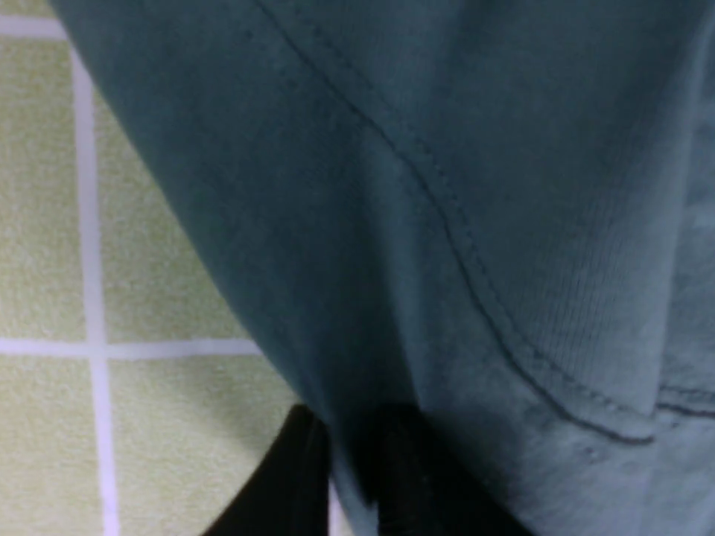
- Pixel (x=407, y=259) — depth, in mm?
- 108 millimetres
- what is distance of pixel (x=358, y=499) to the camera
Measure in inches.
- 4.7 inches
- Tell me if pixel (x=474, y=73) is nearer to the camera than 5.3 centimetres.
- no
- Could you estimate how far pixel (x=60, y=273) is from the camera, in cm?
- 10.5 centimetres
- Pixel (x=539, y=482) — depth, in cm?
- 12.1 centimetres
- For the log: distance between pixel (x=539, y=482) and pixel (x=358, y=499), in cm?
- 3.2 centimetres
